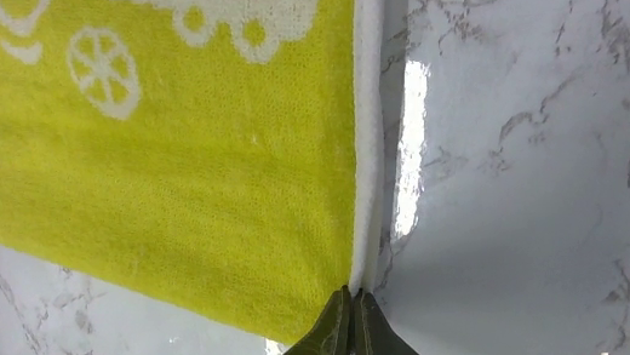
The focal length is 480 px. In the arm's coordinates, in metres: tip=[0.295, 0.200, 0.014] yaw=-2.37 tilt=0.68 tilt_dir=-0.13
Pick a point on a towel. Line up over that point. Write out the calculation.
Towel: pixel (179, 138)
Spot straight below the gripper: (354, 301)
Gap right in the image ≈ -0.062 m
Gap up in the image ≈ 0.048 m
Image right, in the arm's axes = (cos(yaw), sin(yaw)) = (cos(-2.37), sin(-2.37)) = (-0.717, -0.697)
Image up, in the arm's axes = (-sin(yaw), cos(yaw)) = (0.697, -0.717)
Move = gap right × image right + gap up × image up = -0.062 × (-0.717, -0.697) + 0.048 × (0.697, -0.717) = (0.078, 0.009) m
New position = tip + move = (0.295, 0.200) + (0.078, 0.009) = (0.373, 0.209) m
Distance to move = √(0.078² + 0.009²) = 0.079 m
Lined up to begin with (within 0.02 m)? 0.079 ≥ 0.02, so no
